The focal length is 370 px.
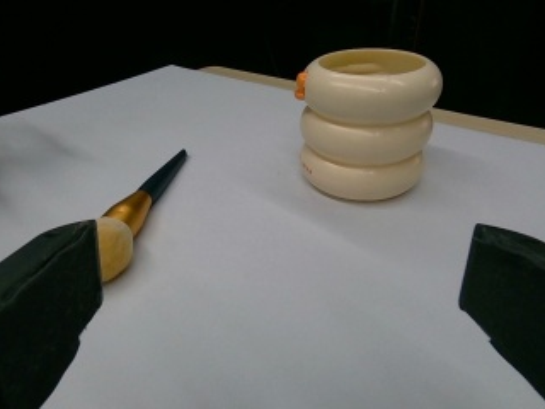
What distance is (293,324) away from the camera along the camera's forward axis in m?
0.210

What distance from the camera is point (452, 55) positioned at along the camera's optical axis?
1408mm

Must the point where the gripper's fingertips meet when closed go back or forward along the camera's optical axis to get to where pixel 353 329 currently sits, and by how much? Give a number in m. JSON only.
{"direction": "forward", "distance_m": 0.094}

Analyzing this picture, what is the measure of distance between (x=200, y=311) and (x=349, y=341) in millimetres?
87

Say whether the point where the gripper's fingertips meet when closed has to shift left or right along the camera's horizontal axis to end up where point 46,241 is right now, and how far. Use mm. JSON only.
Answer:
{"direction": "left", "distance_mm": 46}

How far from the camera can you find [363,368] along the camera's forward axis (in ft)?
0.616

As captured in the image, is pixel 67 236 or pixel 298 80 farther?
pixel 298 80

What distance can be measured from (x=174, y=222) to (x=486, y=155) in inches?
11.37

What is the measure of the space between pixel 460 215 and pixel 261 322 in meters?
0.174

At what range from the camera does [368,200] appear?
0.297 m

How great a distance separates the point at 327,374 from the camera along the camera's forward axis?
0.186m

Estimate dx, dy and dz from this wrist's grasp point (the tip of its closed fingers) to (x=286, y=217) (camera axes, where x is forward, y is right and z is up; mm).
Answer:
(178, 11, -3)

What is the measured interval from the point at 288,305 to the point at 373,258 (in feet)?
0.229

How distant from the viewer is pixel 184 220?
29.3cm

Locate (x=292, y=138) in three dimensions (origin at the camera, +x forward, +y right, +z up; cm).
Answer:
(40.6, 2.1, 7.2)

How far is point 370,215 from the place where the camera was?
0.290 metres

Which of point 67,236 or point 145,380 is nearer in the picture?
point 67,236

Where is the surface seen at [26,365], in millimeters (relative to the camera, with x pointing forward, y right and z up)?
(59, -41, -27)

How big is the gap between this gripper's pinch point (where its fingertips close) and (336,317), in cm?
12.2

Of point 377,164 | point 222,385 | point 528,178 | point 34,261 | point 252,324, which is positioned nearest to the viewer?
point 34,261

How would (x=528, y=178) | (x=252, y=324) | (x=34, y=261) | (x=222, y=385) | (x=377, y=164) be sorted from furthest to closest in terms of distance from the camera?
1. (x=528, y=178)
2. (x=377, y=164)
3. (x=252, y=324)
4. (x=222, y=385)
5. (x=34, y=261)

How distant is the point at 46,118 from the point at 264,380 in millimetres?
496

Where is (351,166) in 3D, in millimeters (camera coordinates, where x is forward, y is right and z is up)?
(287, 59, 29)

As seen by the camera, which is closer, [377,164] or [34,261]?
[34,261]

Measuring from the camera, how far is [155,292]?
0.760 ft

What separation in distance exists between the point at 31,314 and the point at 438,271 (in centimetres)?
23.2

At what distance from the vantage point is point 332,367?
0.189 m
